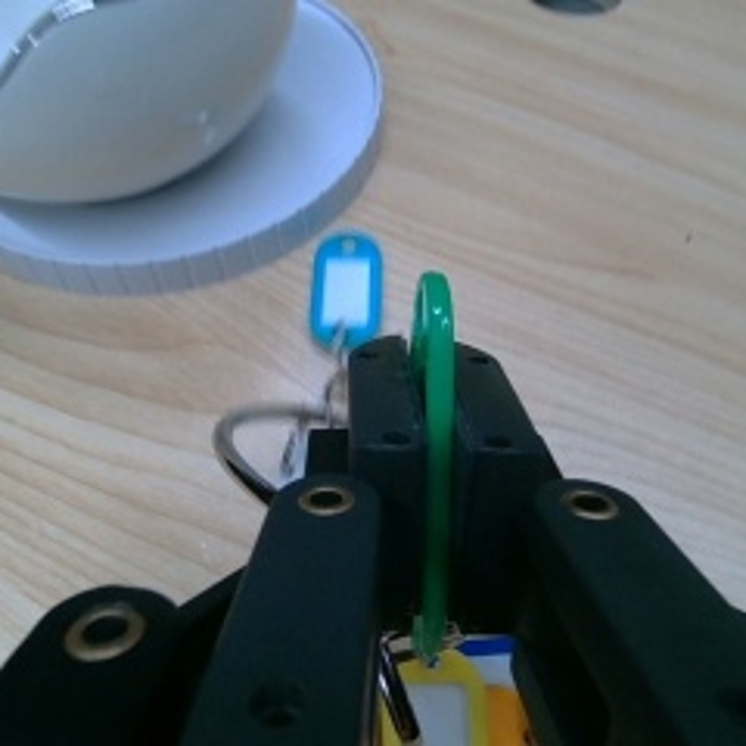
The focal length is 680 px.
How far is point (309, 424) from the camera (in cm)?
19.4
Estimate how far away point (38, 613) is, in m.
0.17
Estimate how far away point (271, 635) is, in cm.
5.5
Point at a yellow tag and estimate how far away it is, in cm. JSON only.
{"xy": [436, 700], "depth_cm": 15.7}
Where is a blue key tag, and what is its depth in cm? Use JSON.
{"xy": [346, 293], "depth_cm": 20.4}
